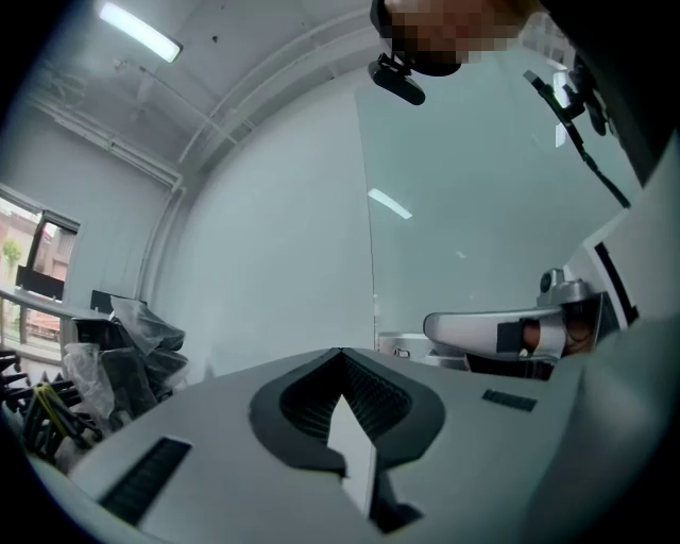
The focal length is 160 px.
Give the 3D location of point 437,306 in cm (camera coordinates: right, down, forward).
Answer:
(20.0, 7.1, 30.2)

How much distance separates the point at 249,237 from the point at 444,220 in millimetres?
888

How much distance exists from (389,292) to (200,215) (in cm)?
227.0

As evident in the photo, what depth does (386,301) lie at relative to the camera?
1.196 ft

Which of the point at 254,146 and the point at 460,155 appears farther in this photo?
the point at 254,146

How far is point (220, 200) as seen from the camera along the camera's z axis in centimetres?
125.7

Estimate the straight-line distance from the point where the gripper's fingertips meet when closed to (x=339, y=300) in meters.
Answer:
0.351

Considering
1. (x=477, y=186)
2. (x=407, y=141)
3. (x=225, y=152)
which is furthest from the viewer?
(x=225, y=152)

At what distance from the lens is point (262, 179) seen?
0.934m

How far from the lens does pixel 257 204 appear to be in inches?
33.78

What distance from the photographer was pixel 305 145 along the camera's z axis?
2.661ft

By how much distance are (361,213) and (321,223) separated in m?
0.161

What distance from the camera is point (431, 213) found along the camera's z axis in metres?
0.347

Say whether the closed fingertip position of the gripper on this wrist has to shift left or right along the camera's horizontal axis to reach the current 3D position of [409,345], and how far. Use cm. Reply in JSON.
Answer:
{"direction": "right", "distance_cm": 12.8}

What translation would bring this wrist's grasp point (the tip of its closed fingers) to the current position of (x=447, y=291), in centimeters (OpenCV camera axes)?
(21.4, -1.4, 18.8)

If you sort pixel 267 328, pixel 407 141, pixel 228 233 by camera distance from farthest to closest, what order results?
1. pixel 228 233
2. pixel 267 328
3. pixel 407 141

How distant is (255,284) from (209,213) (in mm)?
1329

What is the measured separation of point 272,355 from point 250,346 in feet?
0.500

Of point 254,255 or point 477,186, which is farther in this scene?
point 254,255

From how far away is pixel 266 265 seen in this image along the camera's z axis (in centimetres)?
67.0

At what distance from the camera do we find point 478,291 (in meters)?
0.264

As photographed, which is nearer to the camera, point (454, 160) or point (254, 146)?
point (454, 160)

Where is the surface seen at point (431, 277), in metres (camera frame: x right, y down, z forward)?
(0.196, 0.011, 0.320)

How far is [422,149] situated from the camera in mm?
387

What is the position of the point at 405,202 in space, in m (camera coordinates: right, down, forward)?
(0.170, -0.188, 0.389)

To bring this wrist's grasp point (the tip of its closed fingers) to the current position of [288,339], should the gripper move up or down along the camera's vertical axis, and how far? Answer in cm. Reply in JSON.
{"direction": "down", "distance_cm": 18.0}

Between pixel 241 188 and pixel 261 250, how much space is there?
2.585ft
